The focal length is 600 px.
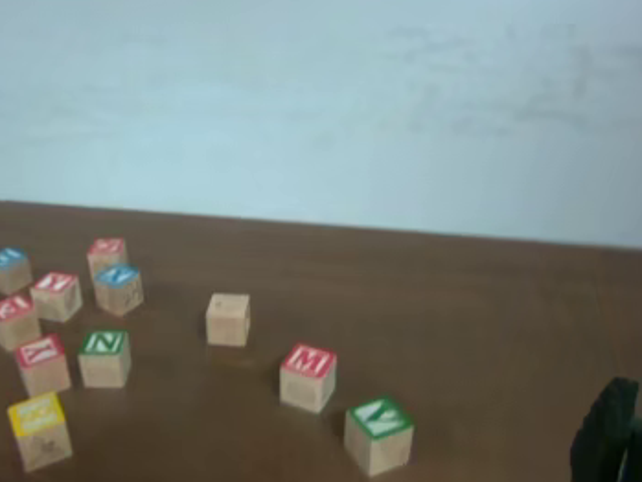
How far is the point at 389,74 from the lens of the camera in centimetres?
59.5

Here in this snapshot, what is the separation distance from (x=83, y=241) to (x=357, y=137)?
31.5 centimetres

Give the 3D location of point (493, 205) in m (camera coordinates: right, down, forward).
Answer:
(0.175, -0.037, 0.645)

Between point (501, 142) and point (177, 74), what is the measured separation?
1.103ft

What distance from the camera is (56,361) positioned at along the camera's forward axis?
410 millimetres

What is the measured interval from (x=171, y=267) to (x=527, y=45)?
1.285ft

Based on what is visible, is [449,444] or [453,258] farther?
[453,258]

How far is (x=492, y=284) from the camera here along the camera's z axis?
57.9cm

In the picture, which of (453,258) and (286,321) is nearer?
(286,321)

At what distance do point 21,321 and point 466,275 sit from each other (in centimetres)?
40.2

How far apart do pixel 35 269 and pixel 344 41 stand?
1.251 ft

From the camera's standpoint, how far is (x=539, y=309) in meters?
0.541

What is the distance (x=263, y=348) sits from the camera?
477 mm

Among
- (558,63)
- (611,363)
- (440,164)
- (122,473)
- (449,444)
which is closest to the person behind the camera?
(122,473)

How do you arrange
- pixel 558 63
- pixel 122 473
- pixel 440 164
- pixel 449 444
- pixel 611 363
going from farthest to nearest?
pixel 440 164, pixel 558 63, pixel 611 363, pixel 449 444, pixel 122 473

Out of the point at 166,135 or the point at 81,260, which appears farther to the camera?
the point at 166,135

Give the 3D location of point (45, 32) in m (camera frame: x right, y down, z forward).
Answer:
(-0.300, -0.228, 0.611)

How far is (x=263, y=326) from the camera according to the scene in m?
0.503

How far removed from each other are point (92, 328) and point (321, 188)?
0.290 metres

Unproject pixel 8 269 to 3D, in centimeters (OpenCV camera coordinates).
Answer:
(-28.8, 2.7, 51.6)

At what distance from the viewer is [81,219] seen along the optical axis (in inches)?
26.64

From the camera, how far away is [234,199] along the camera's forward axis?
0.679 meters

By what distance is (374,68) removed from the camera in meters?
0.594
